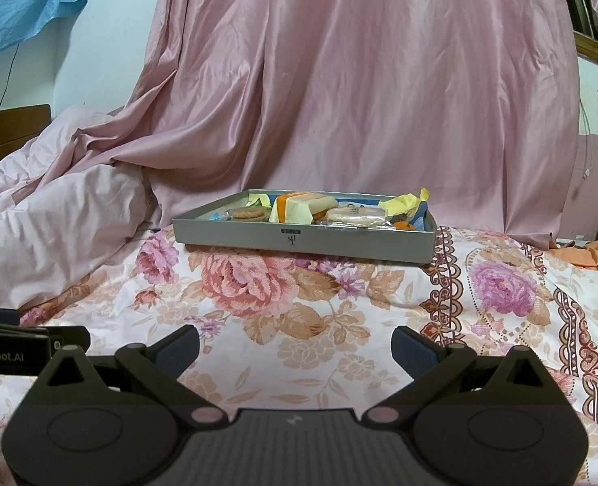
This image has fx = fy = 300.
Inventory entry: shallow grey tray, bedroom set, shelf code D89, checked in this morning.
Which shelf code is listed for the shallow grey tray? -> D89
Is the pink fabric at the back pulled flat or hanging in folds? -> It is hanging in loose folds.
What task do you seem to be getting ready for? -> Probably handling the tray of packaged items
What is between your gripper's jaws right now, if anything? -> Nothing
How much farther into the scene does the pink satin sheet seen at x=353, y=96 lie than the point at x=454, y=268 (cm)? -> 29cm
